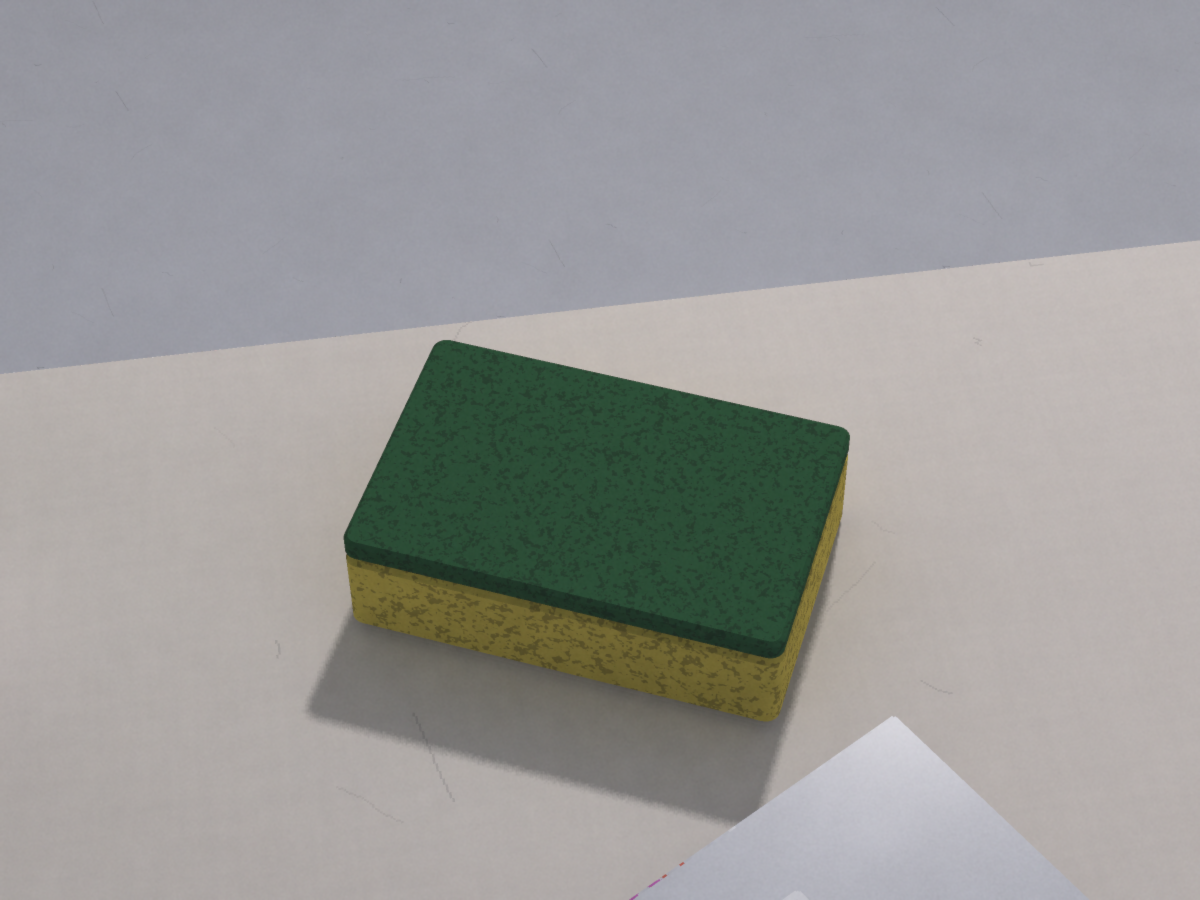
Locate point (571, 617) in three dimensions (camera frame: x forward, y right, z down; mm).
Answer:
(589, -6, 38)

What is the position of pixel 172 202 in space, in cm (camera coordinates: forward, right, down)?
(167.8, -27.7, -16.0)

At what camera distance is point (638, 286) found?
5.333ft

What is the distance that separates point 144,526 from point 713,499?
14.4 cm

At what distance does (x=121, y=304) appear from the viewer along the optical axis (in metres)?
1.618

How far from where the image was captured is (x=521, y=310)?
1613 millimetres

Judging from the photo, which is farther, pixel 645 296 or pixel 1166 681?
pixel 645 296

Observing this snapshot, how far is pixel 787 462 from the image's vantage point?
0.608 m

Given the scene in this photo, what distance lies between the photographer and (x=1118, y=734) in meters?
0.595

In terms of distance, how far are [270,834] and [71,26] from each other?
1.305m

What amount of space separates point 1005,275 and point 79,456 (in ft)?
0.813

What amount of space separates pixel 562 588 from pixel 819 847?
8.2cm

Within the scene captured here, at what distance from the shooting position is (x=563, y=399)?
0.622m

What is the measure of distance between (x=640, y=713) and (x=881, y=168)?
44.68 inches

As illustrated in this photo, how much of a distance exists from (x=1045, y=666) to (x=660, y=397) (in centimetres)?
11.1

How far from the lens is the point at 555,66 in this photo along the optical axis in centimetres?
176.2

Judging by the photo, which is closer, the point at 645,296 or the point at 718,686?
the point at 718,686

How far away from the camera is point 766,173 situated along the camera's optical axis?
1692 mm

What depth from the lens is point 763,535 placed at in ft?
1.949

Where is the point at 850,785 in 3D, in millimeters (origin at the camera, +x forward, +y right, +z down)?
(573, 55, 74)
